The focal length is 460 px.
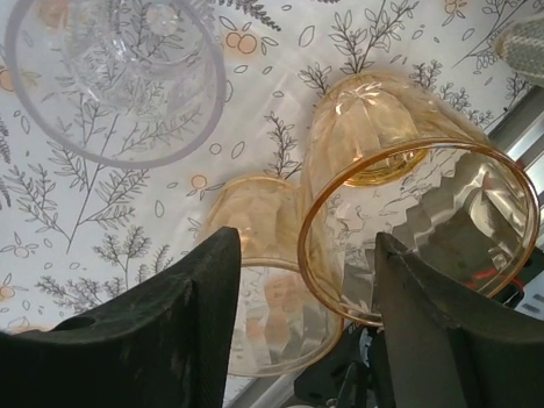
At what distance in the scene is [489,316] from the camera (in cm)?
7.6

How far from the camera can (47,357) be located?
0.152ft

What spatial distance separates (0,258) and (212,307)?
0.22 m

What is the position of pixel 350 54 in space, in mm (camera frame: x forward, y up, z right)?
(204, 69, 36)

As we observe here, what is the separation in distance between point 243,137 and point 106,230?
99 millimetres

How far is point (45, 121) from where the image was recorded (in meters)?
0.22

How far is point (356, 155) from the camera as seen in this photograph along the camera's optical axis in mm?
133

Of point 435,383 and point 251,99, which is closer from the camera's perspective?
point 435,383

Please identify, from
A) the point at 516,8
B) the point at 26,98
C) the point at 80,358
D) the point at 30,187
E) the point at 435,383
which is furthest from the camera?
the point at 30,187

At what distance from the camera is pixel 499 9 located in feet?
0.63

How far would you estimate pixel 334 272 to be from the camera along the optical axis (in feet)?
0.58

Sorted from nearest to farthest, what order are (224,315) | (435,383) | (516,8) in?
1. (435,383)
2. (224,315)
3. (516,8)

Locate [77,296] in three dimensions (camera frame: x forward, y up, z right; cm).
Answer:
(29.7, -5.8, -12.2)

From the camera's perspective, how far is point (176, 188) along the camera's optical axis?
9.76 inches

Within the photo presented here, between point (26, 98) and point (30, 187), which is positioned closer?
point (26, 98)

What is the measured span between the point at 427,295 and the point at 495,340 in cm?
3.2

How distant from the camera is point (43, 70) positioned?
8.18 inches

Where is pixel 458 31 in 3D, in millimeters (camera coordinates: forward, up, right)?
(198, 78, 85)

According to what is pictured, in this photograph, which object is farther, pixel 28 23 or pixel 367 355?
pixel 367 355

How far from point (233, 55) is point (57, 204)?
0.422ft

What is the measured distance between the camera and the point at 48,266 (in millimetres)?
281

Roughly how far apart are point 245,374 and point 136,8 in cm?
16.9

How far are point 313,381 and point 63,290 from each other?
0.19 metres
